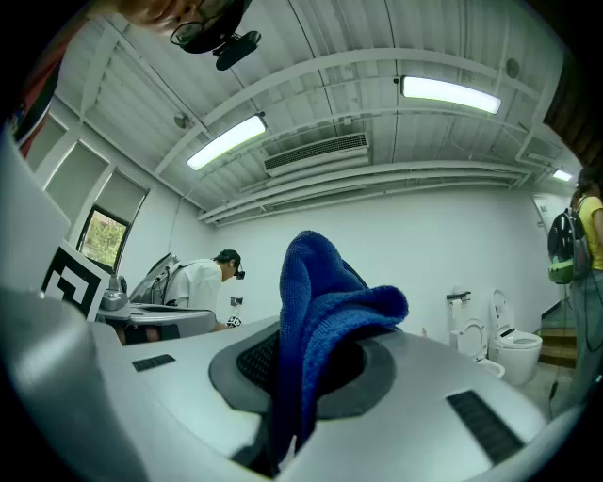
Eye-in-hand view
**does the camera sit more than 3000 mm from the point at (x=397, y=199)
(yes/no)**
no

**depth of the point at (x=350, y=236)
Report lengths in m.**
1.934 m

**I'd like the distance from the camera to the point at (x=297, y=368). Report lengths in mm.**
73 mm

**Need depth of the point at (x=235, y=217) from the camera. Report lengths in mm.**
2952 mm

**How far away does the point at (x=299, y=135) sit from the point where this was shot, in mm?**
1601 mm

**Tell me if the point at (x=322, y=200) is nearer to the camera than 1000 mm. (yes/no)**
no

